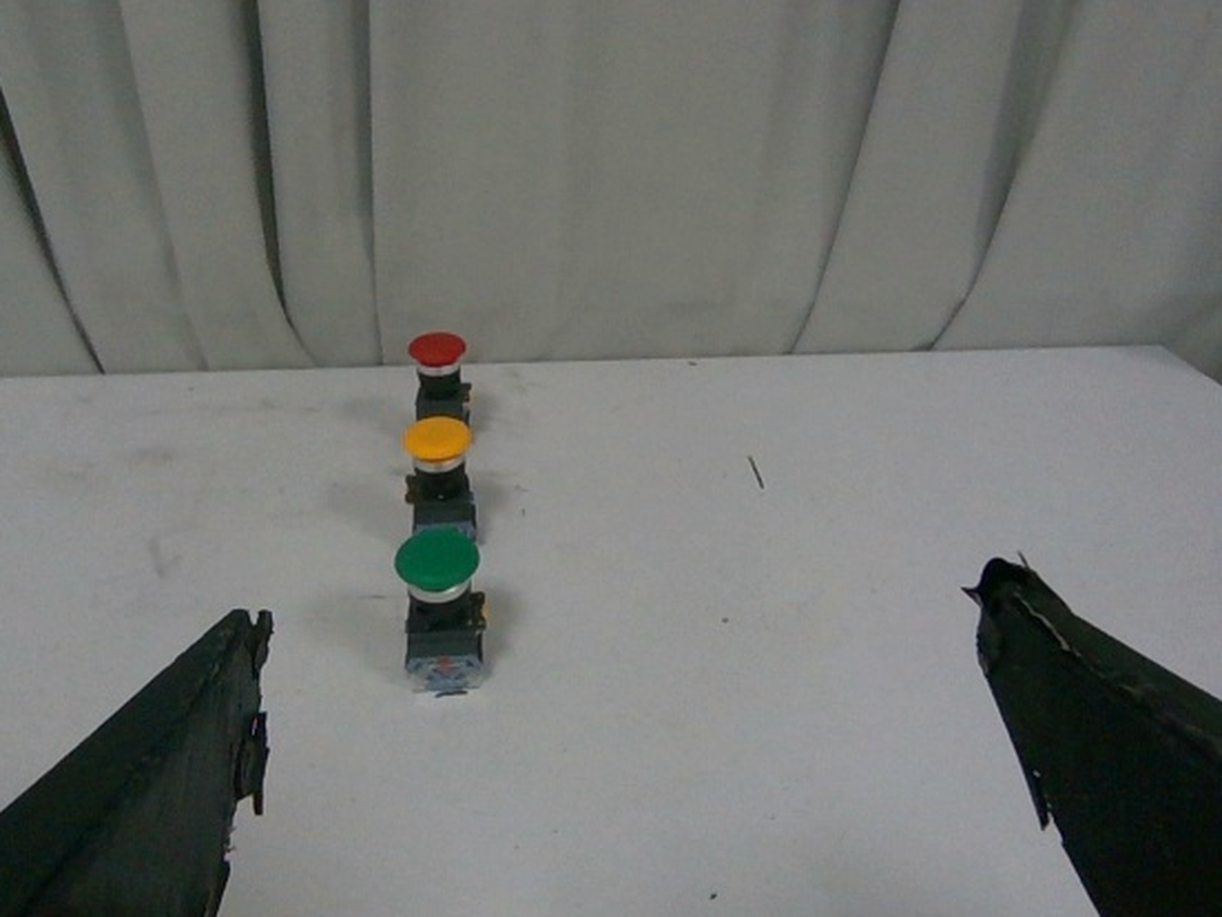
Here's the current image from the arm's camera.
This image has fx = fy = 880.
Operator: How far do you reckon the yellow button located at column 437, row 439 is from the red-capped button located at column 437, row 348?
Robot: Close to 113 mm.
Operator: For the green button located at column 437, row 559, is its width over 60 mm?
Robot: no
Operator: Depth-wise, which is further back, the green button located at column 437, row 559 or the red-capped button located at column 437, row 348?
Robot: The red-capped button is the more distant one.
